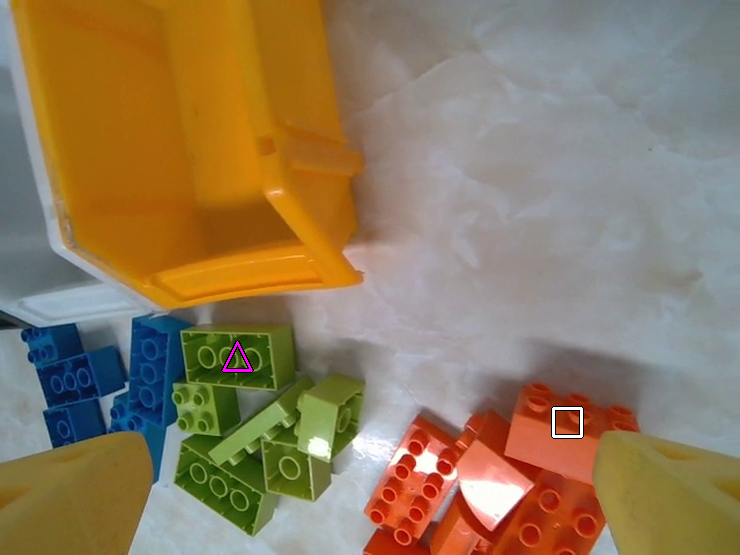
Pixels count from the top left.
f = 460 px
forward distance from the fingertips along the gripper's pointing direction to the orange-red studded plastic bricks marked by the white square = 0.07 m
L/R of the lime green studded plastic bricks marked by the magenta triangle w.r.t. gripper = left
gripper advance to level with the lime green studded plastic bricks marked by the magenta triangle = 0.14 m
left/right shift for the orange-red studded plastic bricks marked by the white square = right 0.08 m
